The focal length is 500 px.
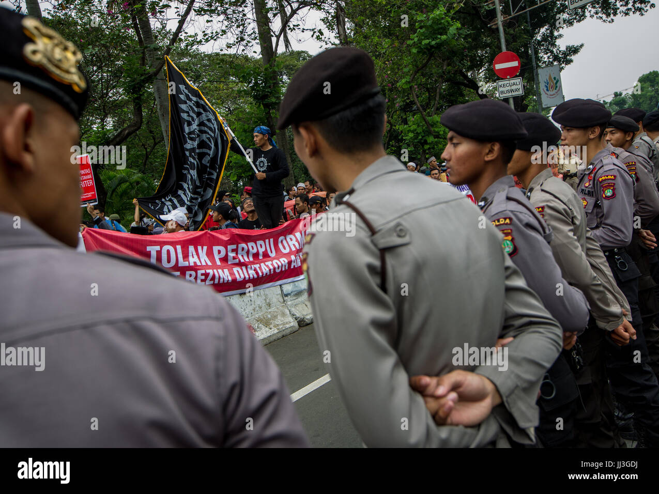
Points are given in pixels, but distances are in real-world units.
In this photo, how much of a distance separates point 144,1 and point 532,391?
1256 centimetres

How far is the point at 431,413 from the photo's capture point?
1278 millimetres

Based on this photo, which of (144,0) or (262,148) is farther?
(144,0)

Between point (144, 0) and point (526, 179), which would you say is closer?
point (526, 179)

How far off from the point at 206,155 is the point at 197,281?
87.7 inches

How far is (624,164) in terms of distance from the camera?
4365 millimetres

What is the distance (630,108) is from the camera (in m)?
6.19

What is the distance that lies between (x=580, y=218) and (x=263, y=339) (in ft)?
15.7

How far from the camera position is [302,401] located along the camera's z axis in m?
4.58

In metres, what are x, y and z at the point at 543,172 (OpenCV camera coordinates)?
(1.27, -0.44, 2.94)

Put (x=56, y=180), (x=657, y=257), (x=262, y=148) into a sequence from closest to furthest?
(x=56, y=180)
(x=657, y=257)
(x=262, y=148)

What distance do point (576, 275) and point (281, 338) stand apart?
4860 mm

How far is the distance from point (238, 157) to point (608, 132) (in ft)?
35.5

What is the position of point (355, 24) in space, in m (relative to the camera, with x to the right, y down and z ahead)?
(1.04, -8.98, 20.02)

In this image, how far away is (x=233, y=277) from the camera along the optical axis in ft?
22.8

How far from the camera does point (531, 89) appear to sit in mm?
28231

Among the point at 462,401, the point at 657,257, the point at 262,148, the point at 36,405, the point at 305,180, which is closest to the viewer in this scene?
the point at 36,405

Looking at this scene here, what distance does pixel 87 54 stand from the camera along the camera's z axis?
44.7 ft

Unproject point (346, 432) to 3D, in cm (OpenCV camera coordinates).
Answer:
(14, 147, 395)

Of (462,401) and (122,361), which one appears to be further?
(462,401)

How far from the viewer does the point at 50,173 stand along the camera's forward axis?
851mm

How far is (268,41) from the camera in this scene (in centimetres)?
1346

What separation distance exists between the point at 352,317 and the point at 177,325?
46 cm
